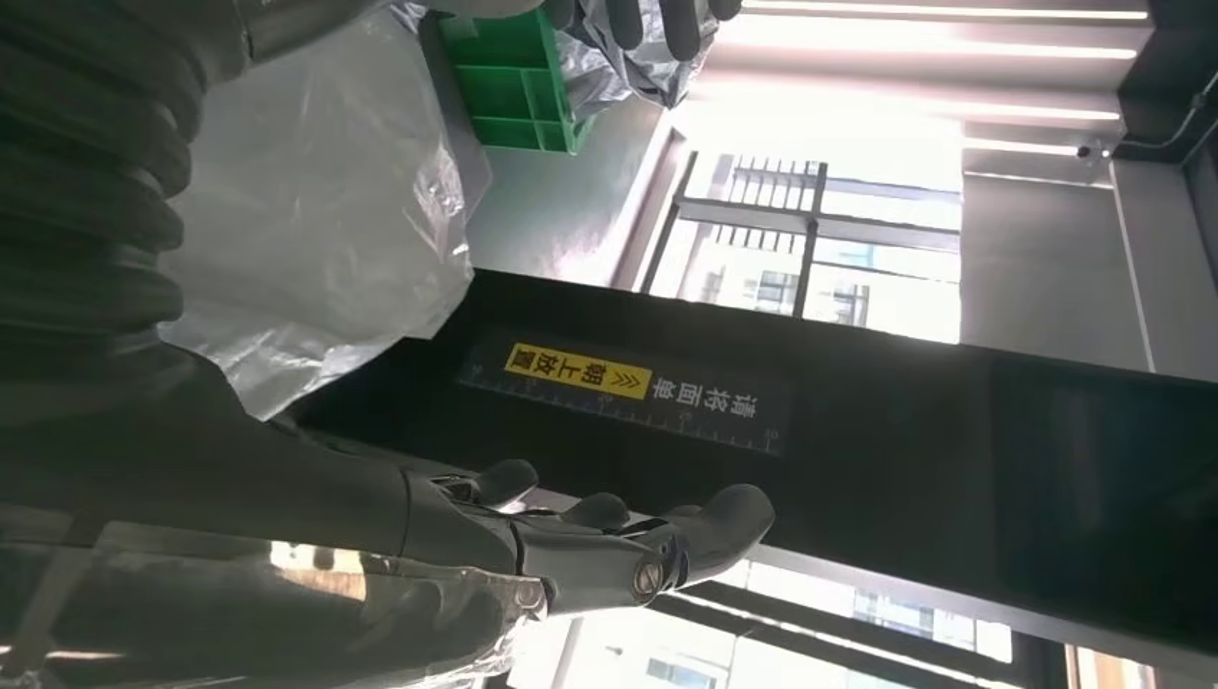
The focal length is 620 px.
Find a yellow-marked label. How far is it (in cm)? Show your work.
Pixel: (560, 366)
Opposite edges: (509, 356), (649, 385)
Apparent size = √((649 - 509)² + (385 - 356)²) = 143 px
Actual size ≈ 4.7 cm
Distance = focal length × actual size / apparent size = 620 × 4.7 / 143 = 20.4 cm
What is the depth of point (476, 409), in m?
0.193
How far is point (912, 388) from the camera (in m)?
0.167
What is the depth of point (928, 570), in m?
0.142
